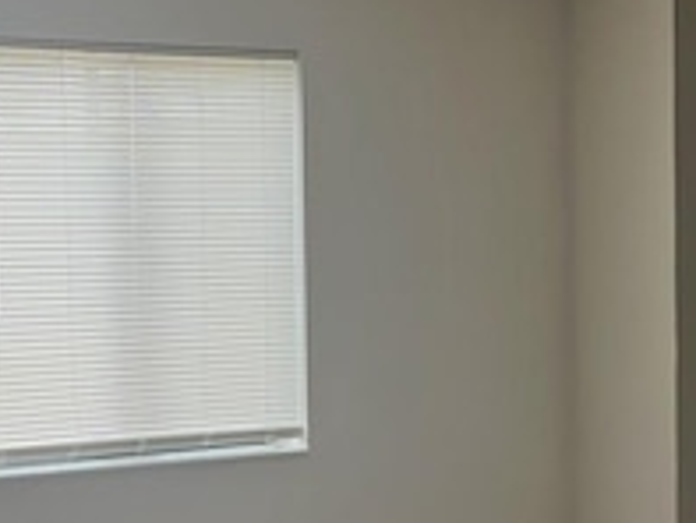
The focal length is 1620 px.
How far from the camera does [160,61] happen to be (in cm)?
418

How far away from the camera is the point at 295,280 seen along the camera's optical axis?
442 cm

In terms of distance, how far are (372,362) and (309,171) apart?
0.57 meters

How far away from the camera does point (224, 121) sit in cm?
430

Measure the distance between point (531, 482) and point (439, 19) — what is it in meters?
1.39

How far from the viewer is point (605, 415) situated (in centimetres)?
492

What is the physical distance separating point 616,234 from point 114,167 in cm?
157

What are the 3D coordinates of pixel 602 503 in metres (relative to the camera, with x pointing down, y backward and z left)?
(0.72, -4.94, -0.75)

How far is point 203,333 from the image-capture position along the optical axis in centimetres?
426

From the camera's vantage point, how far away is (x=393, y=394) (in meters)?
4.61

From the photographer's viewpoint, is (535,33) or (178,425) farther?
(535,33)

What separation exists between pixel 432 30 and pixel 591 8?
532mm

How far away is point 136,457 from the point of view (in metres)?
4.11

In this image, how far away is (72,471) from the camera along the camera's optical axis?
3.96m

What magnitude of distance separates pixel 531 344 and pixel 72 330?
1.54 meters

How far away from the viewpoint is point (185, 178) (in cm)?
422

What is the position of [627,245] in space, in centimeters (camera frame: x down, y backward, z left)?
(-4, -484, -79)

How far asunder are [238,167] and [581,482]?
4.94 feet

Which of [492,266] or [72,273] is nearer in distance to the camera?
[72,273]

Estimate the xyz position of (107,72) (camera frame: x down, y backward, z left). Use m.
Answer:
(-0.48, -4.08, 0.60)

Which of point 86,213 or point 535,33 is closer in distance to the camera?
point 86,213
